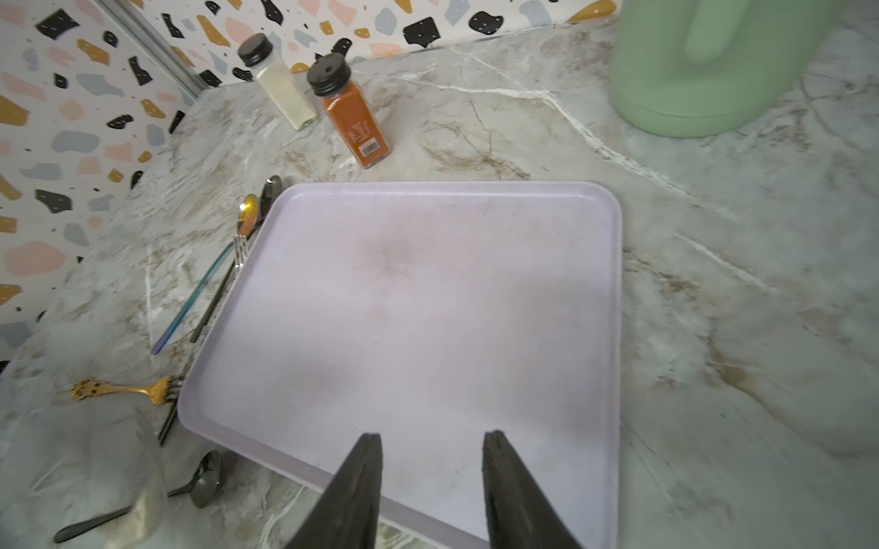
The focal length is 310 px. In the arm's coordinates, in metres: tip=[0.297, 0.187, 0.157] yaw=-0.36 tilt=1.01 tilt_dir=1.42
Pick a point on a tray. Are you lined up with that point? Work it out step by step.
Tray: pixel (419, 317)
Spot straight below the gripper: (499, 456)
Offset right in the picture: about -0.060 m
Offset up in the picture: about 0.099 m
Picture right, in the arm's axes = (cos(yaw), sin(yaw)) = (cos(-0.36), sin(-0.36)) = (0.936, -0.352)
Picture up, in the arm's axes = (-sin(yaw), cos(yaw)) = (0.352, 0.936)
Move = offset right * picture right + offset up * picture up = -0.060 * (0.936, -0.352) + 0.099 * (0.352, 0.936) = (-0.021, 0.114) m
New position = tip + move = (0.297, 0.187) + (-0.021, 0.114) = (0.276, 0.301) m
Distance to move = sqrt((-0.021)^2 + 0.114^2) = 0.116 m
Lined up (within 0.02 m)? 0.116 >= 0.02, so no
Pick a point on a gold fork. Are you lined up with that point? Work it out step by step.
Gold fork: pixel (163, 391)
Spot straight below the gripper: (499, 456)
Offset right in the picture: about -0.347 m
Offset up in the picture: about 0.052 m
Picture right, in the arm's axes = (cos(yaw), sin(yaw)) = (cos(-0.36), sin(-0.36)) = (0.936, -0.352)
Picture up, in the arm's axes = (-sin(yaw), cos(yaw)) = (0.352, 0.936)
Move = offset right * picture right + offset up * picture up = -0.347 * (0.936, -0.352) + 0.052 * (0.352, 0.936) = (-0.306, 0.171) m
New position = tip + move = (0.297, 0.187) + (-0.306, 0.171) = (-0.009, 0.358) m
Distance to move = sqrt((-0.306)^2 + 0.171^2) = 0.351 m
Lined up (within 0.02 m)? 0.351 >= 0.02, so no
